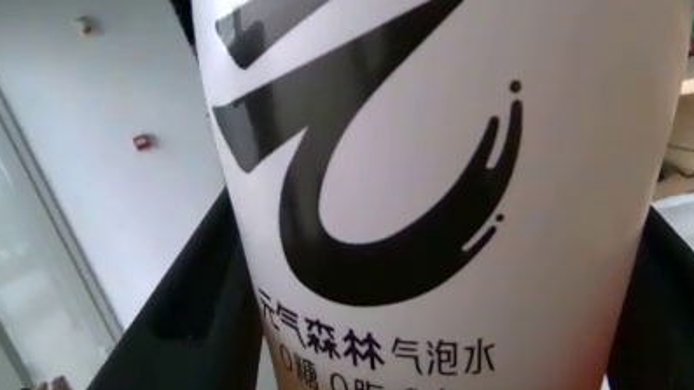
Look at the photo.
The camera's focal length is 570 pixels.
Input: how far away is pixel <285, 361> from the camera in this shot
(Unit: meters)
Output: About 0.090 meters.
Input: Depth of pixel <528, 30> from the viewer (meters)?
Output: It's roughly 0.057 meters from the lens.
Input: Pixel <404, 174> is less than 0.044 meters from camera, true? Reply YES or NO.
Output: NO
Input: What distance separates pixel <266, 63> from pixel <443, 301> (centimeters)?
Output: My estimate is 3.6 centimeters.
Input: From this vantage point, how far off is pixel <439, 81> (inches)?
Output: Pixel <439, 81> sits about 2.4 inches away.
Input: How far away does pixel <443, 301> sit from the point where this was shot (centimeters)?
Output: 7.1 centimeters.
